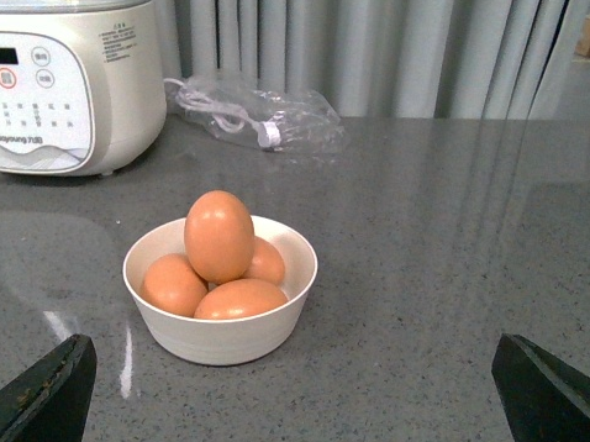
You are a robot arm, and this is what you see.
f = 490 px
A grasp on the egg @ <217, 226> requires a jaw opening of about 4 centimeters.
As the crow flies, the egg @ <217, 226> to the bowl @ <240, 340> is 7 centimeters.
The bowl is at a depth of 27 centimeters.
